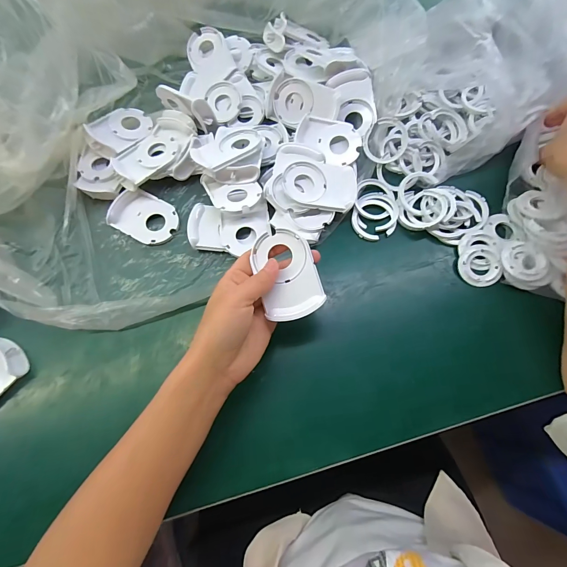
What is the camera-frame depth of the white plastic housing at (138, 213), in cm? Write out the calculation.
Edge pixels: (113, 200), (172, 232)
Actual size parallel to the image plane ~ 8.2 cm
Size in pixels = sqrt((172 - 113)**2 + (232 - 200)**2) = 67 px
Focal length ~ 320 px
Distance = focal length * actual size / size in pixels = 320 * 8.2 / 67 = 39.2 cm
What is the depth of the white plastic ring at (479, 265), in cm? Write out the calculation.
Edge pixels: (457, 267), (502, 267)
Actual size parallel to the image plane ~ 4.8 cm
Size in pixels = 502 - 457 = 45 px
Distance = focal length * actual size / size in pixels = 320 * 4.8 / 45 = 34.1 cm
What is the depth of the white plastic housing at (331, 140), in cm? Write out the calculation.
Edge pixels: (296, 129), (361, 146)
Actual size parallel to the image plane ~ 8.3 cm
Size in pixels = sqrt((361 - 296)**2 + (146 - 129)**2) = 67 px
Distance = focal length * actual size / size in pixels = 320 * 8.3 / 67 = 39.6 cm
